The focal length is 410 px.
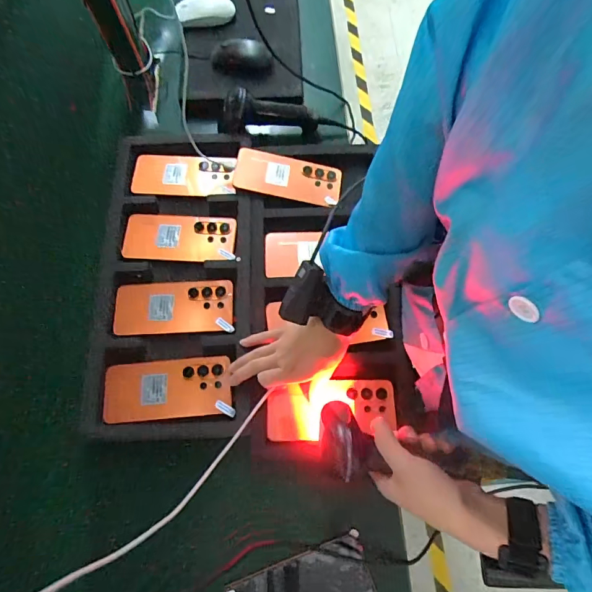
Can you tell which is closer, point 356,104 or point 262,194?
point 262,194

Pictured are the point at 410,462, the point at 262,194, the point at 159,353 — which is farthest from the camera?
the point at 262,194

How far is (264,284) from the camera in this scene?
23.53 inches

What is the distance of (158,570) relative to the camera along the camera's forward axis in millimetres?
471

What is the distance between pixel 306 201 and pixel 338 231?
0.784 ft

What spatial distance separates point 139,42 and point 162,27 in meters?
0.117

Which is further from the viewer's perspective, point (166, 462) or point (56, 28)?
point (56, 28)

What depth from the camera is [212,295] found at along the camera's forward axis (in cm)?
59.7

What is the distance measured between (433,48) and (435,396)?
0.347m

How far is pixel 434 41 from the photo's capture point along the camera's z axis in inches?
11.30

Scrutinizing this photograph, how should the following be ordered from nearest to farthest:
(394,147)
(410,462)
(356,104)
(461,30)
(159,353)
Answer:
(461,30) < (394,147) < (410,462) < (159,353) < (356,104)

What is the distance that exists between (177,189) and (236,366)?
1.028 feet

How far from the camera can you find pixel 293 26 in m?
0.800

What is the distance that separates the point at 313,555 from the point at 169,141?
654 millimetres

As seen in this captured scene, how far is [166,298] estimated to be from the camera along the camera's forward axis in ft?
1.959

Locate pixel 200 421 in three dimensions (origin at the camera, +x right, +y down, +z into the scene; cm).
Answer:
(-12.6, 16.5, 53.7)

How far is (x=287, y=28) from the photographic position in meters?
0.801

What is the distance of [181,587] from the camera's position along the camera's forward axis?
47.2 centimetres

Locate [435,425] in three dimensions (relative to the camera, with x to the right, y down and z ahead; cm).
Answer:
(18.9, 17.6, 55.6)

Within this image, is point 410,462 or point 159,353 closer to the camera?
point 410,462

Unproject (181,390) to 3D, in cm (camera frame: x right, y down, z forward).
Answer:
(-15.5, 12.8, 55.4)

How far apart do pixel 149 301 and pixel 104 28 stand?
1.411ft

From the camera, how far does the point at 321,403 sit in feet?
1.812
